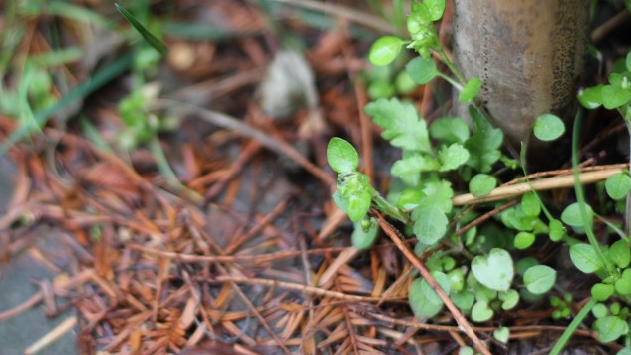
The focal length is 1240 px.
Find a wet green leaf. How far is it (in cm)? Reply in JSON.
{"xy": [400, 124], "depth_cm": 50.1}
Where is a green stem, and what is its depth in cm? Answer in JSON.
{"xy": [581, 192], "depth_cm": 45.8}
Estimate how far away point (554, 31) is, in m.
0.458
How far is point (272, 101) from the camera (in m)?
0.585
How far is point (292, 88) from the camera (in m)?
0.584
